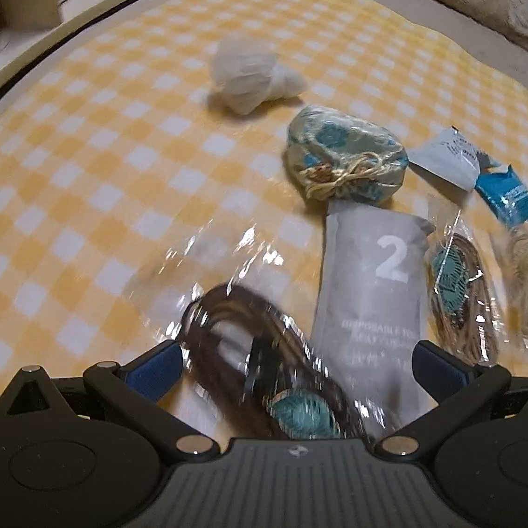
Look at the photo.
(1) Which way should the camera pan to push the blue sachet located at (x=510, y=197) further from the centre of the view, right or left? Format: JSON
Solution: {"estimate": "left"}
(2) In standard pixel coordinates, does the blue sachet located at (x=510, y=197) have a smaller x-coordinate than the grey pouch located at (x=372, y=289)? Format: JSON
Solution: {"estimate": "no"}
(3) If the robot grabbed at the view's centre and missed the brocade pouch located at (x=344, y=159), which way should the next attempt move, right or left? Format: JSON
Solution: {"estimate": "right"}
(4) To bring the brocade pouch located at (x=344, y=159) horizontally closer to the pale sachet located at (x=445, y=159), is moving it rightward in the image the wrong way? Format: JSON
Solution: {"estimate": "no"}
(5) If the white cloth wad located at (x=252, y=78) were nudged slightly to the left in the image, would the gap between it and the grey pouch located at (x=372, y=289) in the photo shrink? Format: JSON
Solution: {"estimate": "no"}
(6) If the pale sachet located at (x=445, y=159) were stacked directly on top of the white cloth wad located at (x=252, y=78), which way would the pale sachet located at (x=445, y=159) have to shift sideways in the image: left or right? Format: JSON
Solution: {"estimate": "left"}
